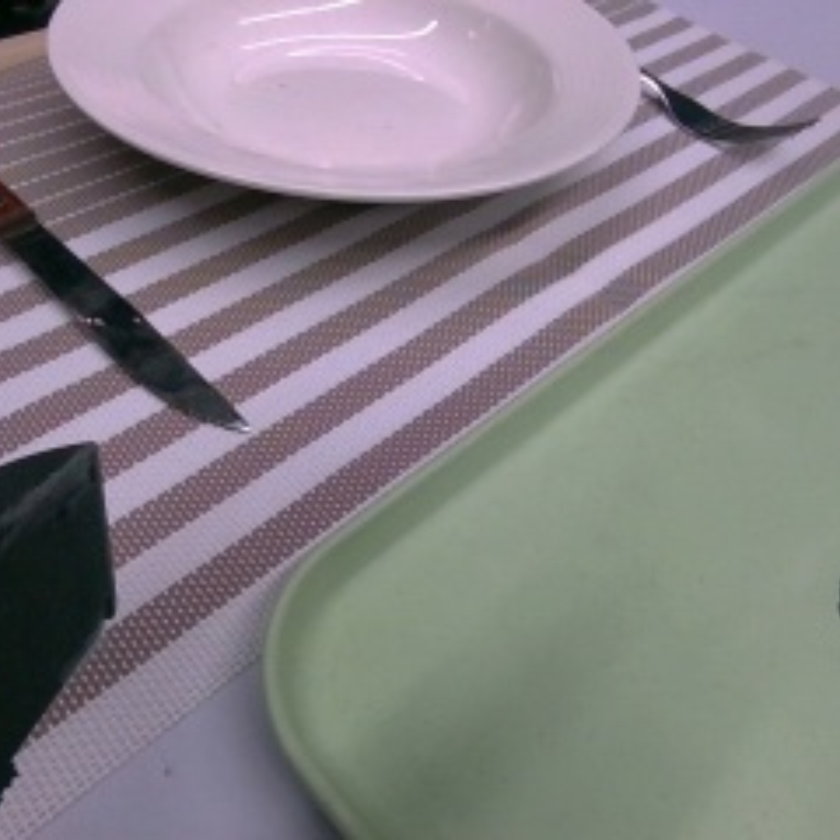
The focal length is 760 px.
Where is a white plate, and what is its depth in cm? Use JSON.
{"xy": [365, 99], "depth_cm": 30.0}
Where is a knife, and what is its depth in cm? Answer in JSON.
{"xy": [106, 316], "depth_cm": 21.8}
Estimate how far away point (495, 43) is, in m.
0.31
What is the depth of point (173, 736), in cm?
15.0
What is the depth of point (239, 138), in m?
0.27
